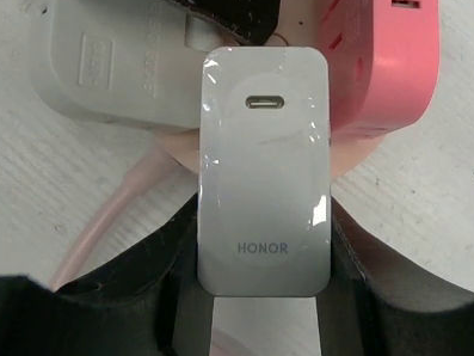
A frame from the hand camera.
Operator: Which side of the gripper, from the camera's view, would a correct description put the plug at (x=115, y=54) on, left or right?
Robot: left
Operator: To fix the centring error on the pink adapter at (x=377, y=36), should the camera be rotated left or right?
Robot: right
Operator: Would a coin placed midway between the pink adapter at (x=377, y=36) and the plug at (x=115, y=54) be on the left of the plug at (x=115, y=54) in the photo?
Robot: no
